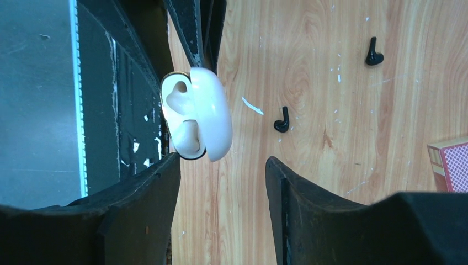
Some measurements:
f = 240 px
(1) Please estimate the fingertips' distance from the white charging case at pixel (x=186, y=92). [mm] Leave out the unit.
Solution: 47
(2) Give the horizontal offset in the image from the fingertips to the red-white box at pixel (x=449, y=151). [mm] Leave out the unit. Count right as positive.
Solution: 236
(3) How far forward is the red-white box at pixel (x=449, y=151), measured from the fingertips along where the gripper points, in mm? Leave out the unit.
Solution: 61
